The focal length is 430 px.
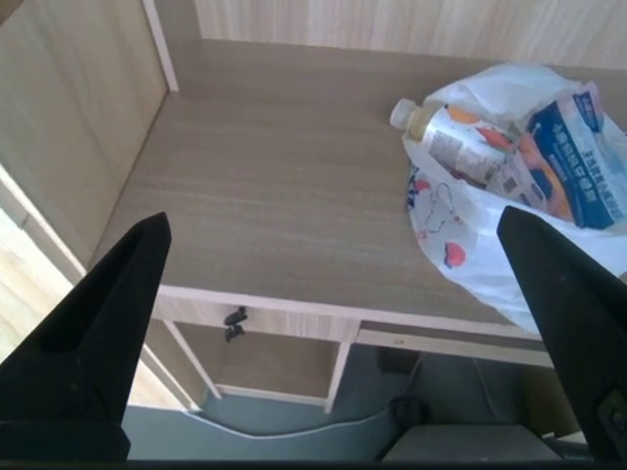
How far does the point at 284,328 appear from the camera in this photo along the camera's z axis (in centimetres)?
56.0

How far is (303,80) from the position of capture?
66.7 centimetres

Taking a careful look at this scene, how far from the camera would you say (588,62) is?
0.705 m

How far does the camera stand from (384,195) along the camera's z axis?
54.5cm

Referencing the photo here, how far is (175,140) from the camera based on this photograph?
0.580m

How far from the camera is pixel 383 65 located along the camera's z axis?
2.279 feet

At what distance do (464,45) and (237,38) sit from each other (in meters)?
0.362

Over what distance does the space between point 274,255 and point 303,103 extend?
10.30 inches

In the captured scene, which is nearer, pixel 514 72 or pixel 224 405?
pixel 514 72

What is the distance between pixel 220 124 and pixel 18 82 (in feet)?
0.949

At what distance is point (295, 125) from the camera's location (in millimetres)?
609

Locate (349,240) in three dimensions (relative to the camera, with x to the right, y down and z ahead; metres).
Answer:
(0.040, 0.007, 0.503)

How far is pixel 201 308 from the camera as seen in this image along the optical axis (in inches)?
20.66

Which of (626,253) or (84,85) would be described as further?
(84,85)

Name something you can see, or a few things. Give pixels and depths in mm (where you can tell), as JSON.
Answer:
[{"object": "bag", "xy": [528, 196]}, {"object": "drawer lock", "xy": [234, 320], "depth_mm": 498}]

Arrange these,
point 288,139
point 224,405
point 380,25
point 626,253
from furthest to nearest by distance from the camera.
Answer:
1. point 224,405
2. point 380,25
3. point 288,139
4. point 626,253

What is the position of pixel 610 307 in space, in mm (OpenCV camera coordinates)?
(61, 15, 92)

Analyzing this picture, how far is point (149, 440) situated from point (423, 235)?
0.889m
